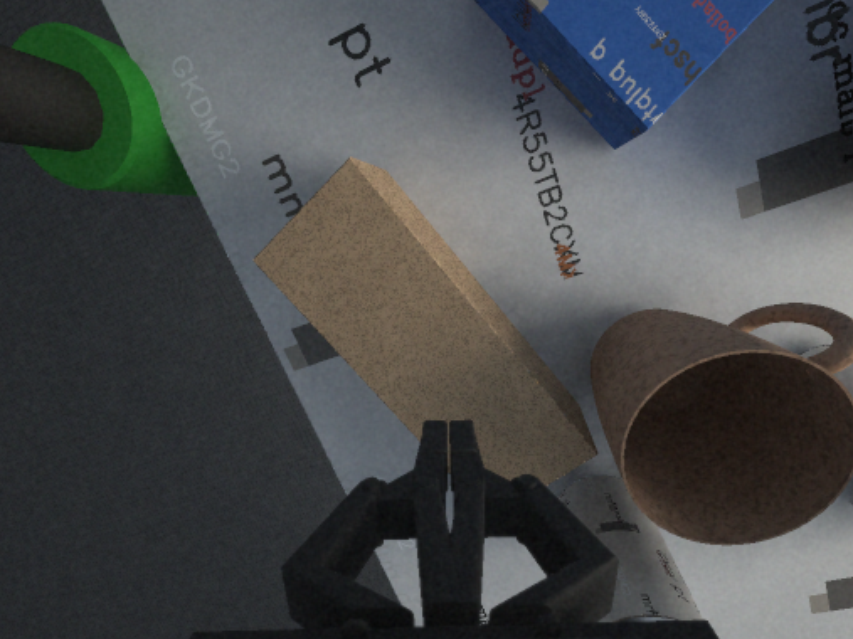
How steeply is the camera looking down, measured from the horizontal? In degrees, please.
73°.
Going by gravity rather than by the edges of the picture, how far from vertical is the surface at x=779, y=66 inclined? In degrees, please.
90°.
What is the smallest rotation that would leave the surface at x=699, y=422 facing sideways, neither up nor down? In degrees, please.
7°.
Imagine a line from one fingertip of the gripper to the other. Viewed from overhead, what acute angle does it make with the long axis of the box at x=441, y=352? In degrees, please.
50°.
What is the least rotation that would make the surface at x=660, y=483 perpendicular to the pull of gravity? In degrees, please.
88°.
